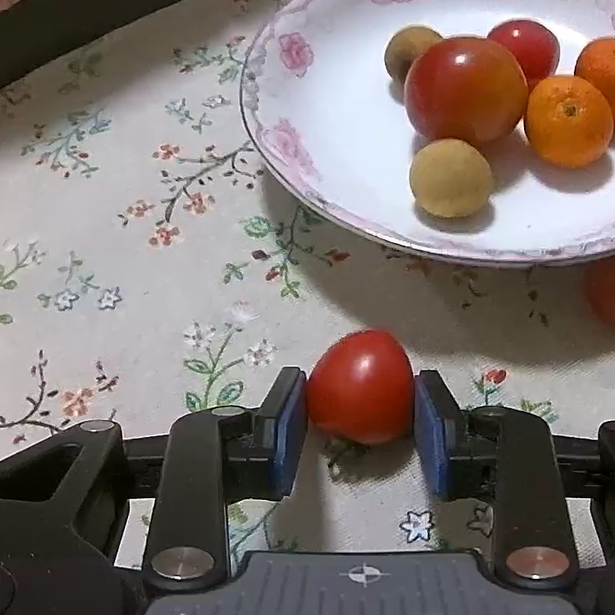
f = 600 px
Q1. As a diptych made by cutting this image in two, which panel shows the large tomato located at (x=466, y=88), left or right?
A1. right

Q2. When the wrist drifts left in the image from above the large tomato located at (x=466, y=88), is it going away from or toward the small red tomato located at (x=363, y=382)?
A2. toward

